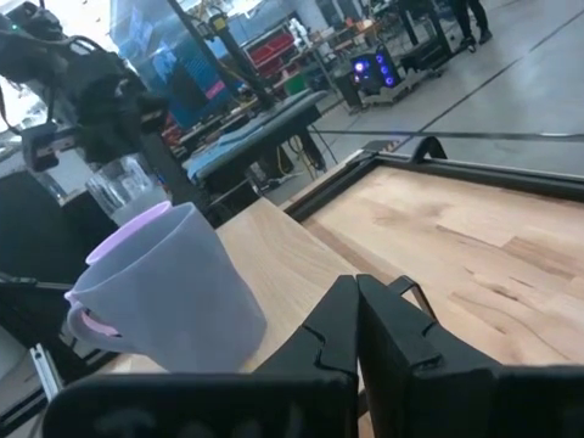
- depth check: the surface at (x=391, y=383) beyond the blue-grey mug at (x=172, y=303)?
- No.
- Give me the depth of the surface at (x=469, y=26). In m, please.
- 4.36 m.
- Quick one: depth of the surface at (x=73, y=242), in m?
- 2.96 m.
